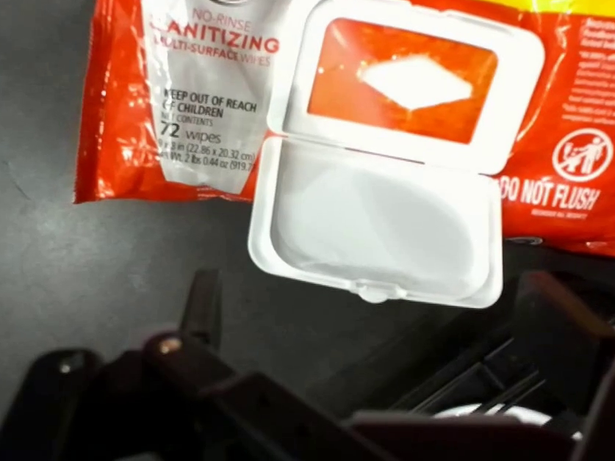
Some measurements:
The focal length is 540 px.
Operator: How far away from the viewer does pixel (330, 407) sit? Use a full sentence.
Robot: Pixel (330, 407) is at a depth of 12.8 inches.
Operator: How far away from the viewer does pixel (528, 103) sit? Use a full sentence.
Robot: Pixel (528, 103) is at a depth of 9.4 inches.
Operator: How far away from the viewer does pixel (247, 142) sit? Use a full sentence.
Robot: Pixel (247, 142) is at a depth of 9.3 inches.
Operator: How far away from the viewer does pixel (269, 185) sit? Use a full sentence.
Robot: Pixel (269, 185) is at a depth of 8.8 inches.
Operator: How far away from the viewer does pixel (37, 114) sit? Use a full sentence.
Robot: Pixel (37, 114) is at a depth of 10.3 inches.
